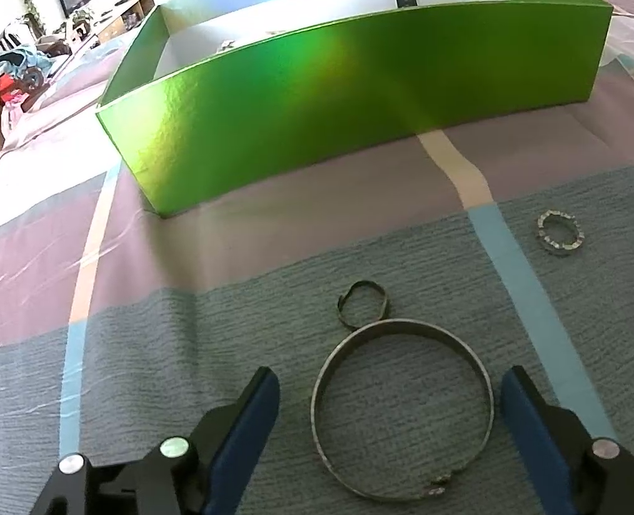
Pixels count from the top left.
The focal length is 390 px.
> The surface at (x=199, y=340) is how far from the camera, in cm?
15
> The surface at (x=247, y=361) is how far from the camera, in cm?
14
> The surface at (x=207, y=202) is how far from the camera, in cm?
19
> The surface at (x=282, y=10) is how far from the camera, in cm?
29
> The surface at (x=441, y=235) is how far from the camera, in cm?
15
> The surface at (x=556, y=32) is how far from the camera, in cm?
15
